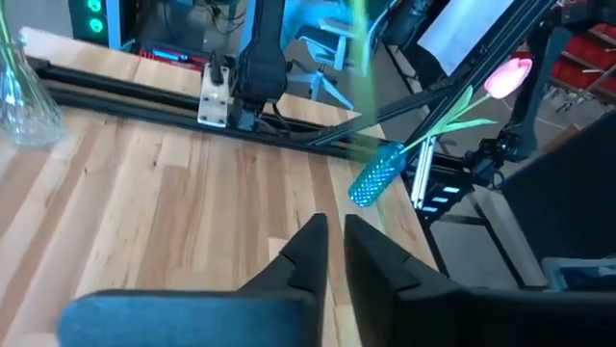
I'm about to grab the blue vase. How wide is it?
52 millimetres.
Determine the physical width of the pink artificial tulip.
32 millimetres.
